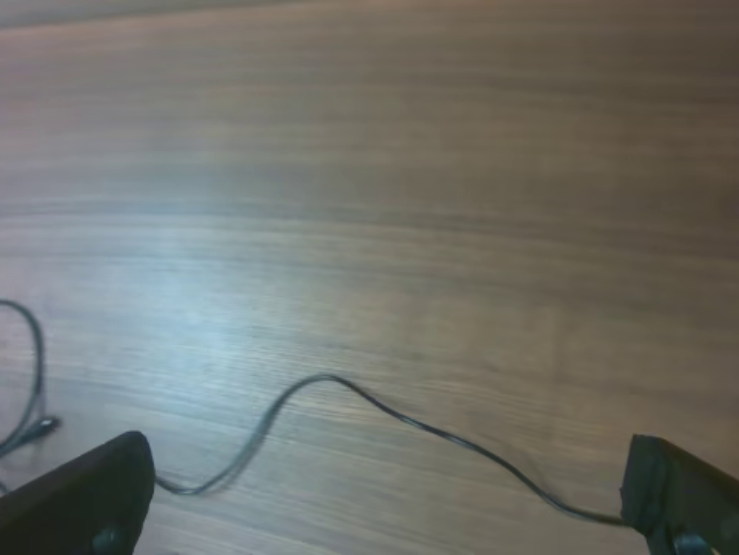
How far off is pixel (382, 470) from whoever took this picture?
0.343m
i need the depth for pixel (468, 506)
0.321m
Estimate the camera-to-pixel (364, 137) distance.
0.427m
